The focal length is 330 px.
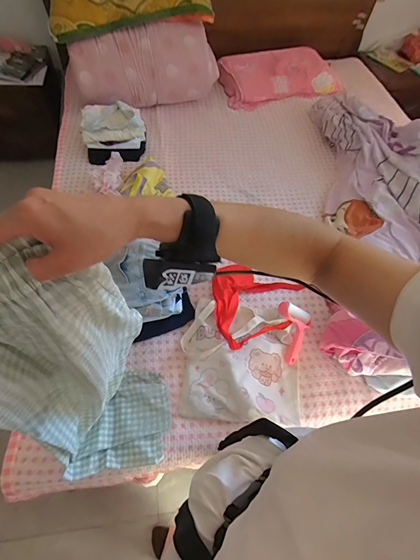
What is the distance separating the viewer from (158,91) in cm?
159.8

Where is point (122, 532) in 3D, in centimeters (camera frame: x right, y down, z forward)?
(-30.2, 86.9, 112.2)

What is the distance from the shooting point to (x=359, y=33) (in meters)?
2.017

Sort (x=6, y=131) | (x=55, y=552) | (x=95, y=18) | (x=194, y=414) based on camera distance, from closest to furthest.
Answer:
(x=194, y=414)
(x=55, y=552)
(x=95, y=18)
(x=6, y=131)

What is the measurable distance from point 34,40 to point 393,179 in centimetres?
211.3

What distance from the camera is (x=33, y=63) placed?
1.835 metres

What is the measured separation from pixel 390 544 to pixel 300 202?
136.4 cm

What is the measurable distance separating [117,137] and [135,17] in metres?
0.564

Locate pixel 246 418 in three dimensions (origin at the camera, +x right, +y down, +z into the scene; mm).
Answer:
(96, 360, 850)

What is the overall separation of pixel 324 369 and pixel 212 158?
1.028 m

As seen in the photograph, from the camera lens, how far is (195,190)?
1361 millimetres

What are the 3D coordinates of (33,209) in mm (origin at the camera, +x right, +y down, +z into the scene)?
(-131, -52, 241)

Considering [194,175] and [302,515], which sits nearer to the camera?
[302,515]

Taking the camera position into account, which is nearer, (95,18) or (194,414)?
(194,414)

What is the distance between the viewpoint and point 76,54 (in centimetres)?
142.8

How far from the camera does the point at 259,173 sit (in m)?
1.445

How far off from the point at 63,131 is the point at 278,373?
146.5 cm

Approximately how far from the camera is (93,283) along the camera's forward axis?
329 millimetres

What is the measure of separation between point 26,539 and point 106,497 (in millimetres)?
274

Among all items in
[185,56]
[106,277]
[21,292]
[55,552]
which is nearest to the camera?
[21,292]

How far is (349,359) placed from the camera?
892 mm

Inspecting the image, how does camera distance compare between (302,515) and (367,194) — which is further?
(367,194)

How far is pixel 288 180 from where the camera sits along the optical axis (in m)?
1.414
